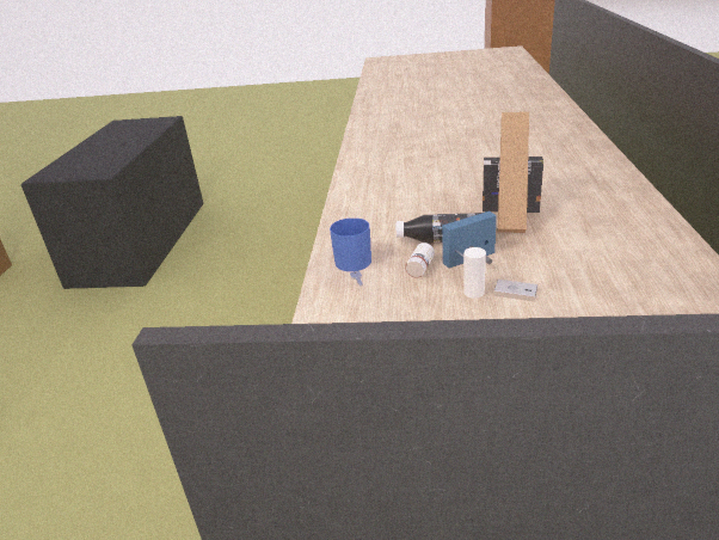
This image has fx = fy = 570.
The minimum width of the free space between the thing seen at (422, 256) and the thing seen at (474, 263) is 2.8 in.
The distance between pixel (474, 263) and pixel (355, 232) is 9.7 in.
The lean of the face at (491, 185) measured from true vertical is 0°.
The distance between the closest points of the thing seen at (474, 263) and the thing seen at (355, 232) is 6.9 in.
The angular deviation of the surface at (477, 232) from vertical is 0°.
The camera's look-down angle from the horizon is 32°.
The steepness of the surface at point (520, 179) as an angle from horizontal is 51°.
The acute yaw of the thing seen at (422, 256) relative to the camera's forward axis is 25°.
